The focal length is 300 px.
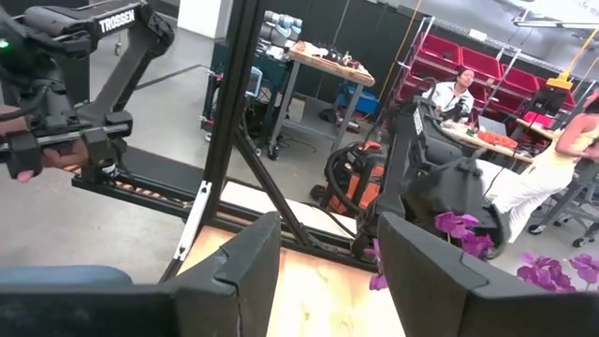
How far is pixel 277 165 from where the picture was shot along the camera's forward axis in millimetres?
2729

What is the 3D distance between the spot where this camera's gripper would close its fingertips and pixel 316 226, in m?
0.646

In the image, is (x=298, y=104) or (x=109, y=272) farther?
(x=298, y=104)

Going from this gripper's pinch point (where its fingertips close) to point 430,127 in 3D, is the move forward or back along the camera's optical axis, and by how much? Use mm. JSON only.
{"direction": "forward", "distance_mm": 427}

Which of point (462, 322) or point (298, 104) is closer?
point (462, 322)

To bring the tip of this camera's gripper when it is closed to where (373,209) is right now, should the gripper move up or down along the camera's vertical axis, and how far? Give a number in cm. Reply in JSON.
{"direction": "down", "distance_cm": 6.0}

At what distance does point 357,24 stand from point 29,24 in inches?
161.19

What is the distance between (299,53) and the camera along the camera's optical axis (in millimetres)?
2427

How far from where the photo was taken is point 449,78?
3695 mm

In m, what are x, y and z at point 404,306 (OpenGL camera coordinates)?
(0.029, -0.038, -0.083)

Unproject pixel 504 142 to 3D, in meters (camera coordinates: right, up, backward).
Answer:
(2.047, 0.275, -3.009)

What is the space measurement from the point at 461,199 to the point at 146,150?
7.801ft

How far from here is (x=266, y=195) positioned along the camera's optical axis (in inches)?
31.33

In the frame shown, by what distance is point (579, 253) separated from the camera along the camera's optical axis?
3161 millimetres

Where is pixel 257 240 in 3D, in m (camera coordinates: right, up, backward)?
(-0.011, -0.018, -0.079)

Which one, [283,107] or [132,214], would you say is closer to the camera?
[132,214]

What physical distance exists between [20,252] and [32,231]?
0.130m

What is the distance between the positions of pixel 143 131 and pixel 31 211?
45.34 inches

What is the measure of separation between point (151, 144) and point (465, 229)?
8.105 feet

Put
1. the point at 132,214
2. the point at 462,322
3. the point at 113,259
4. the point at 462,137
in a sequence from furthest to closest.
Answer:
the point at 462,137, the point at 132,214, the point at 113,259, the point at 462,322

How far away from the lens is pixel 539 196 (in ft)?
7.497

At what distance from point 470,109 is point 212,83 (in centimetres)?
270.8

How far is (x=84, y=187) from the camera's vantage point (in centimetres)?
61.8

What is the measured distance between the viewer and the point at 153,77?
360.4 cm

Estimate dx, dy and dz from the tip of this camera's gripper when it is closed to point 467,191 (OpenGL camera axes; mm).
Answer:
(206, -9, -282)

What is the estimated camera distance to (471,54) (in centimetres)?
371.1

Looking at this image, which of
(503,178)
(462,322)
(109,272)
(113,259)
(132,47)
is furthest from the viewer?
(503,178)
